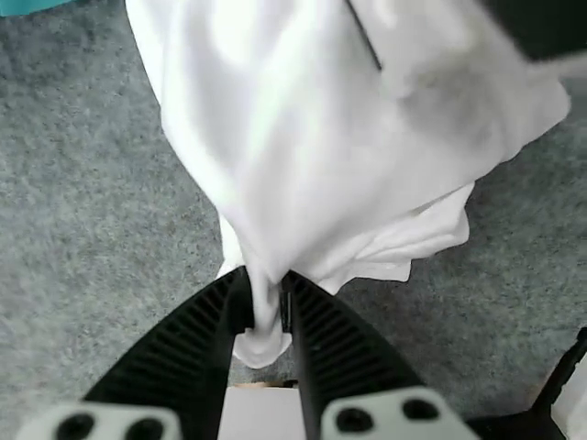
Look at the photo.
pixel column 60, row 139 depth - 21.0 cm.
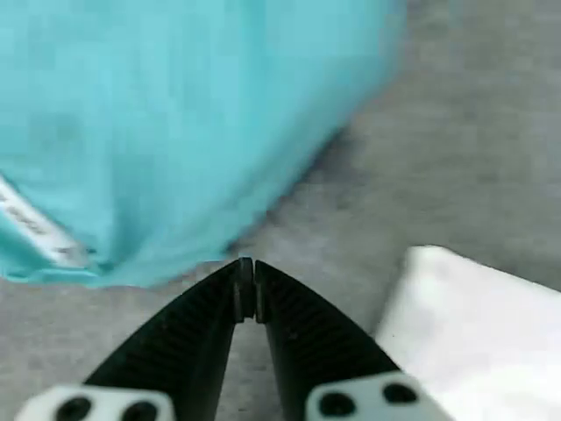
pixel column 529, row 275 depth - 22.4 cm.
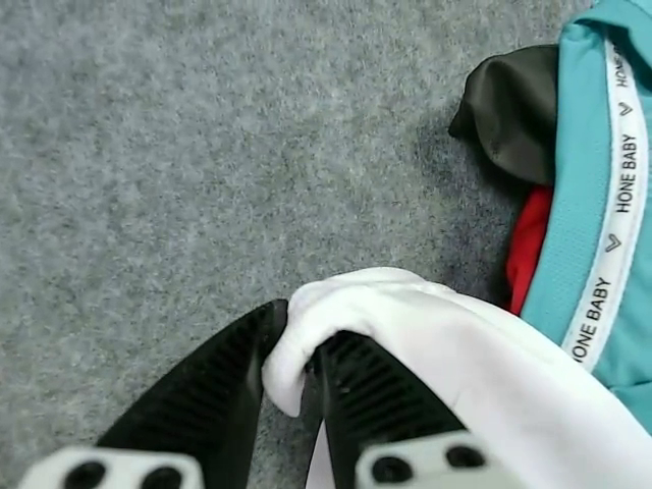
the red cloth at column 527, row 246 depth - 16.4 cm.
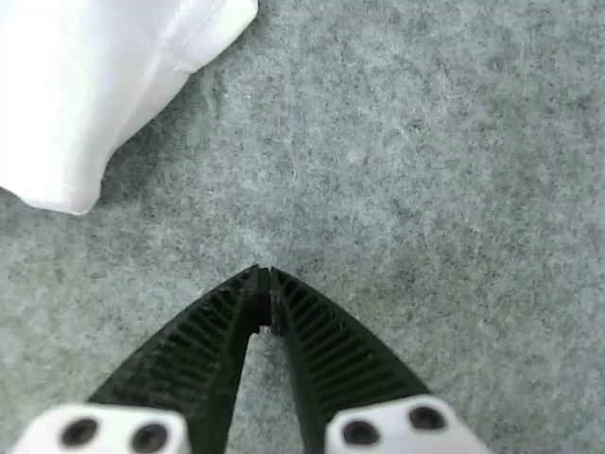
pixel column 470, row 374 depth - 13.8 cm.
